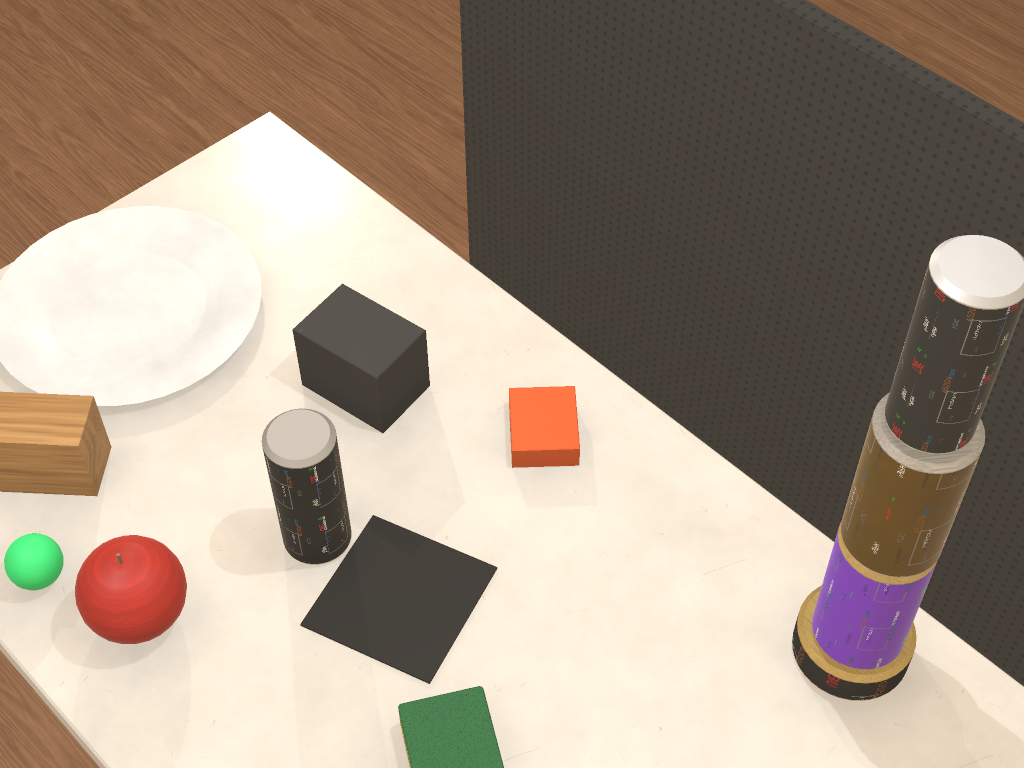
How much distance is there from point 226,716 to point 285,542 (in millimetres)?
141

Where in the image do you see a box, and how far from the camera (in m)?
[544, 427], 1.214 m

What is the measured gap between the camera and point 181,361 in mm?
1277

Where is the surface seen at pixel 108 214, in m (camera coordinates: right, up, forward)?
(-0.370, 0.155, 1.384)

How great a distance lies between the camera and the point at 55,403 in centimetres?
117.7

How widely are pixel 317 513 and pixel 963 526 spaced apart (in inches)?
27.54

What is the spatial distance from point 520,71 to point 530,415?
53.2cm

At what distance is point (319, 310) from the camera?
4.034 ft

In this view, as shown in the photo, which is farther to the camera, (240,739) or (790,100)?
(790,100)

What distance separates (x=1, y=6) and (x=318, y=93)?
65.7 centimetres

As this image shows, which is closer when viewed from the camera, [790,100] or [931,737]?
[931,737]

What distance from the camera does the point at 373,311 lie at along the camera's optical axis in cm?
122.9

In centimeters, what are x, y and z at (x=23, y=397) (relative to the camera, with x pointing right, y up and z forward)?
(-38.2, -1.1, 118.1)

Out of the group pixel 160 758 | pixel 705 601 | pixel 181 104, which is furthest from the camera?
pixel 181 104

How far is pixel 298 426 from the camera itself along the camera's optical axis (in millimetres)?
1077

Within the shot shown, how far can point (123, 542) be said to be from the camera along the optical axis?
1092 mm

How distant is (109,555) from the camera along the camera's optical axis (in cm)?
108.3

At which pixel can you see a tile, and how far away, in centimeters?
(400,598), 114.0 centimeters

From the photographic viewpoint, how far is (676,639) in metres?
1.119
